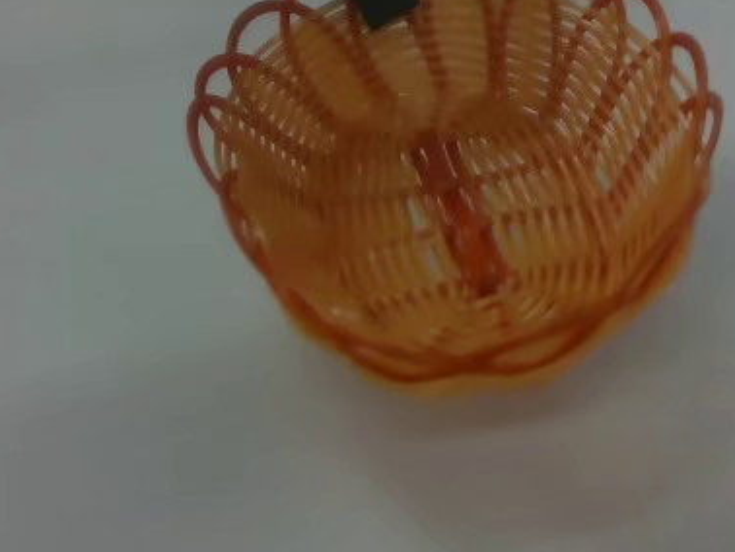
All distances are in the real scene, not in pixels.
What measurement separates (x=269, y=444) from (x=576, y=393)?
0.09m

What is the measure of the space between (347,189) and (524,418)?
10.3 cm

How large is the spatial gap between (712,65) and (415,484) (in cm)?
31.6

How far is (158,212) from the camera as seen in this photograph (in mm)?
449

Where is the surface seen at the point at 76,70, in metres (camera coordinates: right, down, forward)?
(-0.136, -0.096, 0.560)

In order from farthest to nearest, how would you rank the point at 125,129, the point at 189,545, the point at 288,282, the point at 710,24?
the point at 710,24, the point at 125,129, the point at 288,282, the point at 189,545

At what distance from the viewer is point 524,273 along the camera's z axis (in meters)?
0.38

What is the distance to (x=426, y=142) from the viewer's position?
0.40 metres

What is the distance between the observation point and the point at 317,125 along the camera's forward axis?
397 mm

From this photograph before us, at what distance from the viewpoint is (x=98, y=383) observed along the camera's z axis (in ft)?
1.19

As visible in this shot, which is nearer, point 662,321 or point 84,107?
point 662,321

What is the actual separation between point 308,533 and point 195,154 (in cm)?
19.0

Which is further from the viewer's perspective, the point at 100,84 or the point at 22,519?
the point at 100,84

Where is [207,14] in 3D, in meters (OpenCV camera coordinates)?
(-0.083, -0.135, 0.616)

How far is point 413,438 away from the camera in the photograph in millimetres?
338

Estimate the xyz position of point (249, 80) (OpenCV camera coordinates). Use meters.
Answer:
(-0.038, -0.063, 0.384)

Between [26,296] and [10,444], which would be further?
[26,296]

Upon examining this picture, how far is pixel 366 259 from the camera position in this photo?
0.39 metres

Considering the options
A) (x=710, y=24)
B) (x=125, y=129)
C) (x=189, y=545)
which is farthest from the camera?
(x=710, y=24)

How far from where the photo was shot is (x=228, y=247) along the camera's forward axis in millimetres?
427

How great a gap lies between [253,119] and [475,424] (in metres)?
0.12

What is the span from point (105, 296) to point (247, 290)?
4.8 cm

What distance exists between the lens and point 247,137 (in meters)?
0.38
